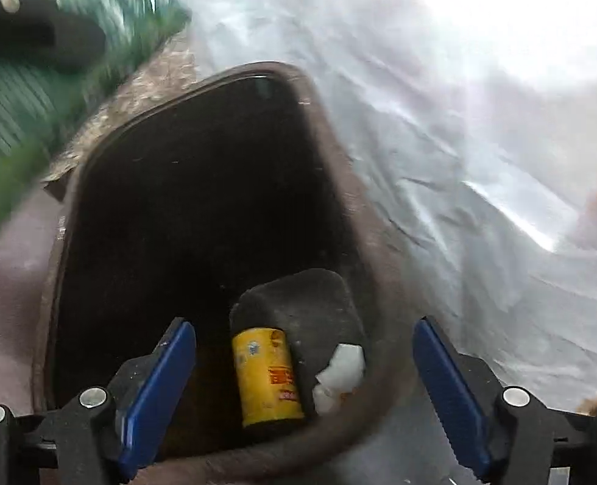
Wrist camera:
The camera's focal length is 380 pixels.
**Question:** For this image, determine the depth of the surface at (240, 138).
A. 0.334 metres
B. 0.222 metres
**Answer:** A.

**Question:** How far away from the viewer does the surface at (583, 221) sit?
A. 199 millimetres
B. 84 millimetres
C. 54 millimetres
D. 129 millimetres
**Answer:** D.

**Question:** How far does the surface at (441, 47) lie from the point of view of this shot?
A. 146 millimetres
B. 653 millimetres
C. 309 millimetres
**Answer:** A.

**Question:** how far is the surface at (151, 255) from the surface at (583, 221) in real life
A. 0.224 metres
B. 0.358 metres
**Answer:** B.

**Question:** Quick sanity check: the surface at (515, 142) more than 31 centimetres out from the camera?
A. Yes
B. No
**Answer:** B.

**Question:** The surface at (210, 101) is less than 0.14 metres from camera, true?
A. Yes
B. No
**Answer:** B.

